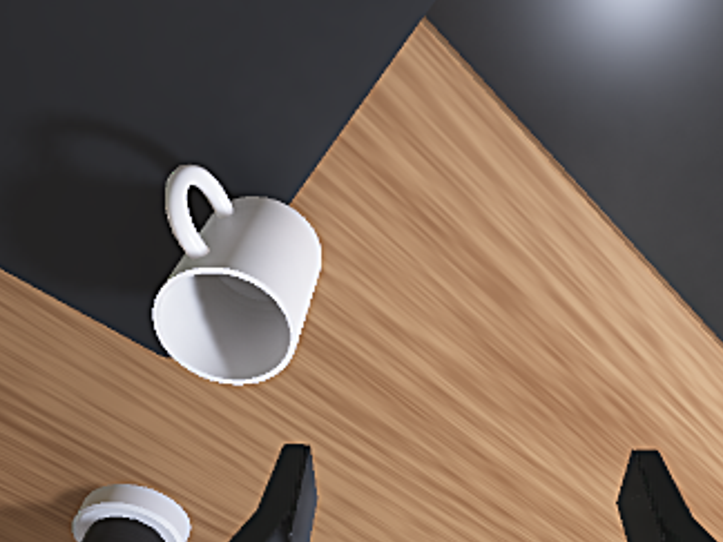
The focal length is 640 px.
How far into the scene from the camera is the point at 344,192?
383mm

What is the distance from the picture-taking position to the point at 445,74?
0.344 meters

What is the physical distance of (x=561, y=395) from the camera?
1.442 ft

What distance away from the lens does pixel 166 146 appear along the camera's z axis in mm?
379

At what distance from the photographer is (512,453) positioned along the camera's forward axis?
0.472 meters

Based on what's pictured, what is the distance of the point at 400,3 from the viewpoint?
0.329 meters

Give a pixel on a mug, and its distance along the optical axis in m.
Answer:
(228,308), 0.400 m

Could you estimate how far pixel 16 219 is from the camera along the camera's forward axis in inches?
16.28

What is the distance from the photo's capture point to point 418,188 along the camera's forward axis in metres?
0.376
